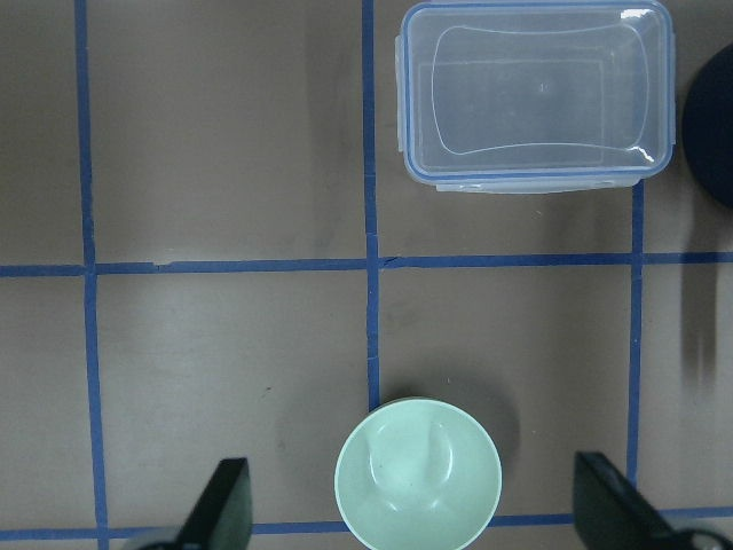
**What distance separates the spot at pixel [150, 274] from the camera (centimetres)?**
46.2 centimetres.

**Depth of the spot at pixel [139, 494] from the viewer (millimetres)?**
Roughly 474 millimetres from the viewpoint.

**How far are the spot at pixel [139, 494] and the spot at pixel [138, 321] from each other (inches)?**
Around 6.2 inches.

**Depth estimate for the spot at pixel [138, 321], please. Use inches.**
I'd estimate 18.3 inches.

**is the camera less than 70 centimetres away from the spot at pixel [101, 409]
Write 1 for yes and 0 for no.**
1

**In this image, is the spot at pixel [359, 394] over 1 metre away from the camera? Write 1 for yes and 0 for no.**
0

